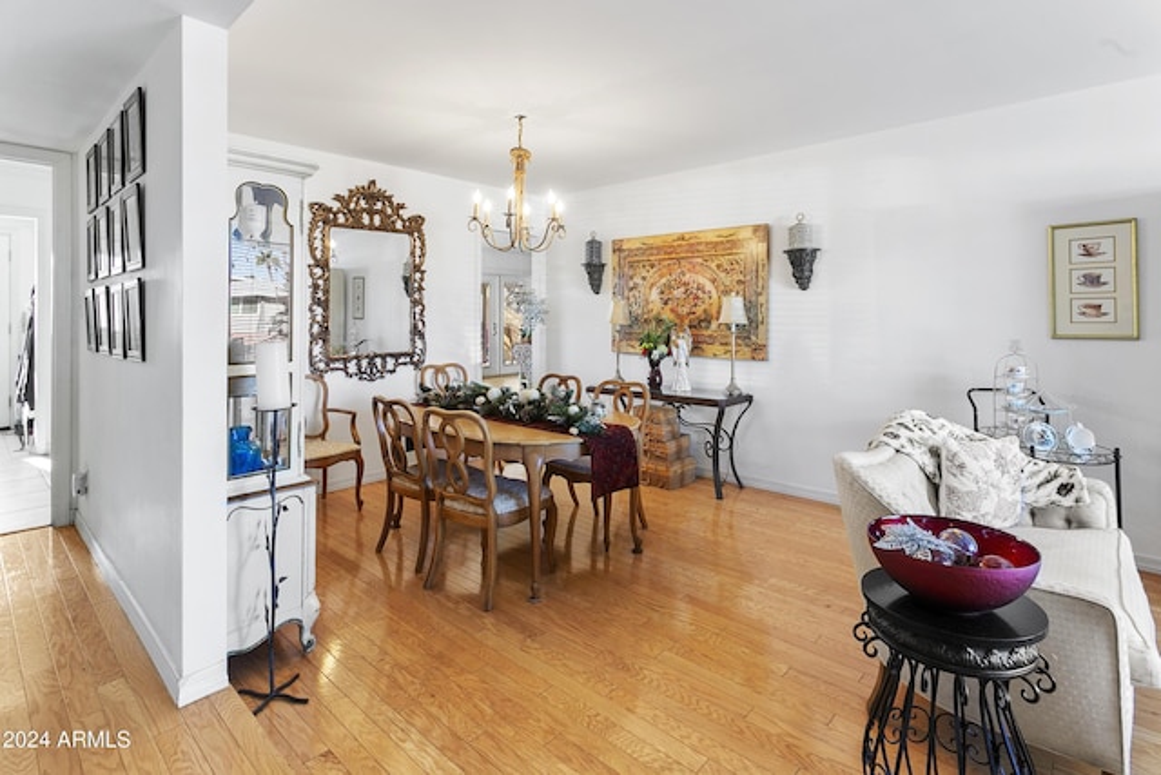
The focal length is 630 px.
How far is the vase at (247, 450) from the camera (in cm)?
233.2
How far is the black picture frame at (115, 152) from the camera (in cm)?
268.2
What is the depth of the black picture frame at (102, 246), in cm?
294.7
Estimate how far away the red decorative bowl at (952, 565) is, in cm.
137.4
